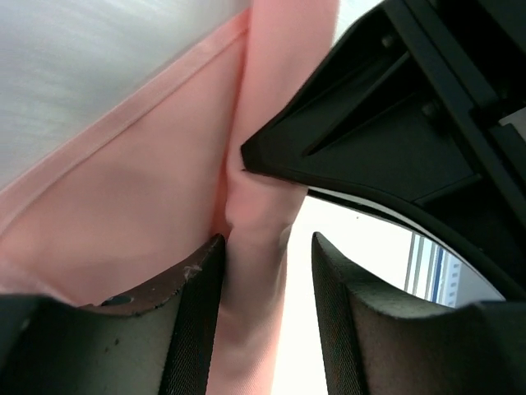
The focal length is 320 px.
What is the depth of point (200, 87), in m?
0.136
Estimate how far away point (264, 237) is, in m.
0.141
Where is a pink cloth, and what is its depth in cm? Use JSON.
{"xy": [123, 202], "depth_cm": 12.0}
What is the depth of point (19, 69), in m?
0.096
